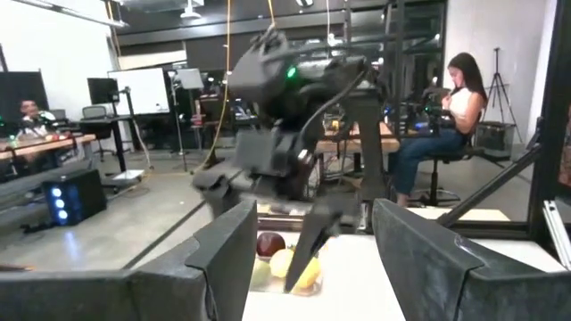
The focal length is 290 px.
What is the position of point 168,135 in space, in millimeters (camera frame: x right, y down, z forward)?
(-2056, -481, 4926)

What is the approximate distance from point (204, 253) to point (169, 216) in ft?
10.574

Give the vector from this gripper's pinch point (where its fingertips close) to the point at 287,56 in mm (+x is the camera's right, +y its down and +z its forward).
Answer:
(-11, -124, 175)

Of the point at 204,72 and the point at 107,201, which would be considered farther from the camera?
the point at 204,72

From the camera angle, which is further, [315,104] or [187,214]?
[187,214]

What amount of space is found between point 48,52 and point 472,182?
5.652 m

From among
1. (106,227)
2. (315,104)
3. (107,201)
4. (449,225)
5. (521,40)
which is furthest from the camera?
(521,40)

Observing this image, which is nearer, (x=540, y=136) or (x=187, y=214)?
(x=540, y=136)

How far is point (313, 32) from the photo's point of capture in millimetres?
4532

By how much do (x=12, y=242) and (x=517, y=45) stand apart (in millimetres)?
6992

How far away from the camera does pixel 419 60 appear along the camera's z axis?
4669mm

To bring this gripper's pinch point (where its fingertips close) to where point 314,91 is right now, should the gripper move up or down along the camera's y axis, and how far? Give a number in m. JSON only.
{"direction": "up", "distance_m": 0.094}

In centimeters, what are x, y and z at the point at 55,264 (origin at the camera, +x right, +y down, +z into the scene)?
(-182.8, 79.5, 224.4)

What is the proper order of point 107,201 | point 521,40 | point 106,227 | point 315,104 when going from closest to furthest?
point 315,104 < point 106,227 < point 107,201 < point 521,40

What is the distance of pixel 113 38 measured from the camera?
15.944 feet

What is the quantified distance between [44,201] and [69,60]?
2347 millimetres

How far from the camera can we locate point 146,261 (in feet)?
7.250

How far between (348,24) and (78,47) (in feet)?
13.400

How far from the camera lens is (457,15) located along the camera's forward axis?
15.383 feet

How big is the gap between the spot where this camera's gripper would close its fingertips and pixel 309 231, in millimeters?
167

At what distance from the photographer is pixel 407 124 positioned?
244.7 cm

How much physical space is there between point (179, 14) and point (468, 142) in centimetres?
456.1

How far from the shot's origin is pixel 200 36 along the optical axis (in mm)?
4678

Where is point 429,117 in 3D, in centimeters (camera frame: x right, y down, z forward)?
(99.9, -32.6, 203.5)

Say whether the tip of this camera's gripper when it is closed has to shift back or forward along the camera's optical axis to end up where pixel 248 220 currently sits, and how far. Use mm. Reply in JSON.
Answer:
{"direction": "back", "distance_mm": 22}

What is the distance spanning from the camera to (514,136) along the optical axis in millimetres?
4339

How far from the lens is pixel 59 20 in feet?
12.946
